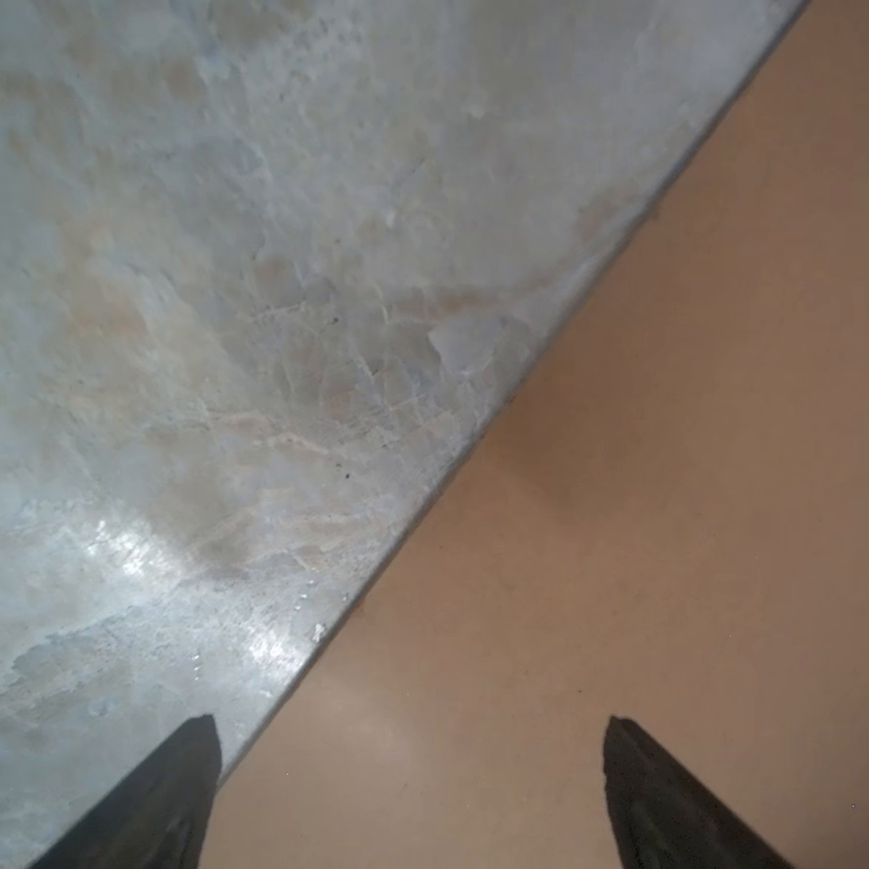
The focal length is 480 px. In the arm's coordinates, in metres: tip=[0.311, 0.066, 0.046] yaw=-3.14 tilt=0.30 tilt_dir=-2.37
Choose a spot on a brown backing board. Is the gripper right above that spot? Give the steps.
Brown backing board: at (776, 535)
Going straight down, the gripper lands at: (377, 617)
Error right in the image ≈ 0.129 m
Error up in the image ≈ 0.011 m
Image right, in the arm's axes = (cos(yaw), sin(yaw)) = (cos(-3.14), sin(-3.14)) = (-1.000, -0.002)
Image up, in the arm's axes = (-sin(yaw), cos(yaw)) = (0.002, -1.000)
Move = error right · image right + error up · image up = 0.129 · (-1.000, -0.002) + 0.011 · (0.002, -1.000) = (-0.129, -0.011) m
New position = tip + move = (0.311, 0.066) + (-0.129, -0.011) = (0.182, 0.055) m
Distance to move = √((-0.129)² + (-0.011)²) = 0.129 m
Lined up (within 0.02 m)? 0.129 ≥ 0.02, so no
